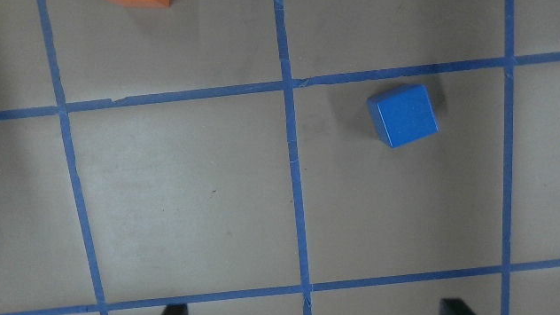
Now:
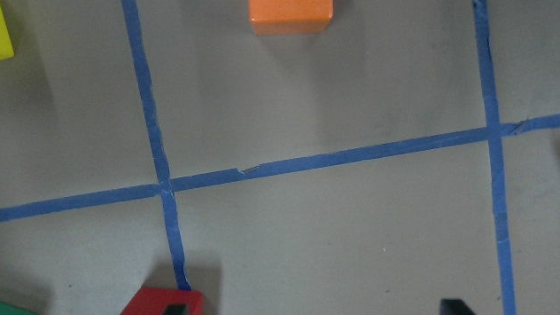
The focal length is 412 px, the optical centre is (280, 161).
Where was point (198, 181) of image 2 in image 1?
[84, 105]
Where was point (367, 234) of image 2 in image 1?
[200, 150]
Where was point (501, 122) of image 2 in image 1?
[293, 77]
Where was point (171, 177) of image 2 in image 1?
[66, 101]
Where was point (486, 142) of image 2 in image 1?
[281, 91]
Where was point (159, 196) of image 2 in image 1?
[57, 115]
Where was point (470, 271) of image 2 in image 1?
[271, 181]
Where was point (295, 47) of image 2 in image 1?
[150, 16]
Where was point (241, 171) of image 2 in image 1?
[113, 101]
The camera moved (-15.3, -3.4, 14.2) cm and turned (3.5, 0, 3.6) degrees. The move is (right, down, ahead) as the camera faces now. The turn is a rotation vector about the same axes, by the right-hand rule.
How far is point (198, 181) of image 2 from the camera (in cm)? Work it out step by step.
Same point in image 1: (84, 105)
Lens distortion: small
Without the rotation = (84, 105) rotated by (-3.5, 0, -3.6) degrees = (83, 143)
Shift in x = 83 − 198 = -115 px
Pixels from centre = 83 − 280 = -197 px
Depth = (focal length × move right − pixels from centre × move ahead) / shift = (412 × (-15.3) − (-197) × 14.2) / (-115) = (-6303.6 − (-2797.4)) / (-115) = -3506.2 / (-115) = 30.5 cm
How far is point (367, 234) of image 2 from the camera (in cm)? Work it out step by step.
Same point in image 1: (200, 150)
Lens distortion: small
Without the rotation = (200, 150) rotated by (-3.5, 0, -3.6) degrees = (200, 180)
Shift in x = 200 − 367 = -167 px
Pixels from centre = 200 − 280 = -80 px
Depth = (focal length × move right − pixels from centre × move ahead) / shift = (412 × (-15.3) − (-80) × 14.2) / (-167) = (-6303.6 − (-1136)) / (-167) = -5167.6 / (-167) = 30.9 cm
